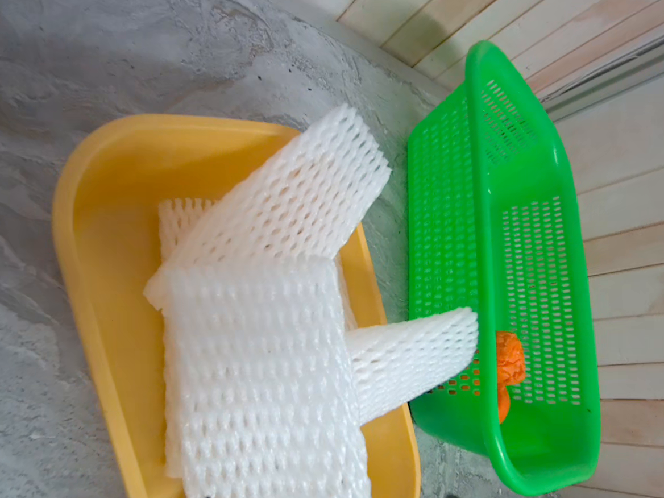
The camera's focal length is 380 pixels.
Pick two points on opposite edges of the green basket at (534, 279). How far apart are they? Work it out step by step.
Actual span ~ 34.8 cm
Opposite edges: (499, 48), (506, 486)
Span in pixels = sqrt((506 - 499)**2 + (486 - 48)**2) = 438 px
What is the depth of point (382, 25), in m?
0.403
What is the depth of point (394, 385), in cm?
19.5
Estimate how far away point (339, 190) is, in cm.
19.5
